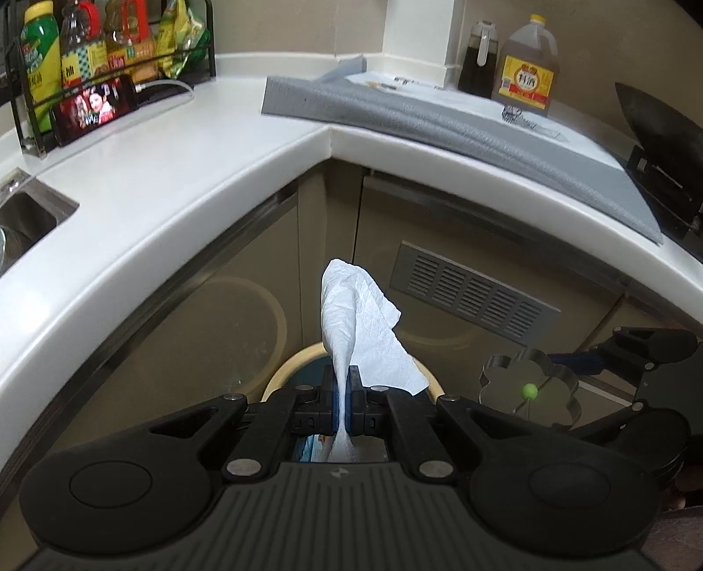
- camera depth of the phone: 13.9 inches
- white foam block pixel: No white foam block visible
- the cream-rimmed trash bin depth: 18.7 inches
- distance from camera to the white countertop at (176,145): 11.4 inches
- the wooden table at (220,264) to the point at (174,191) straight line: No wooden table in view
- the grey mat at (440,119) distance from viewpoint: 11.3 inches
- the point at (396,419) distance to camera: 3.2 inches
